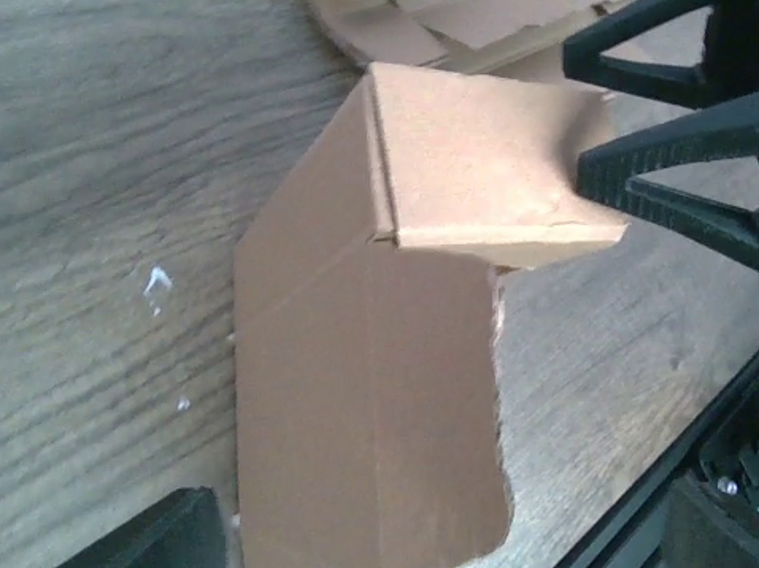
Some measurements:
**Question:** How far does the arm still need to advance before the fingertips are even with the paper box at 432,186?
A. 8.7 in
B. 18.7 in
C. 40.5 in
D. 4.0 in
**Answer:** D

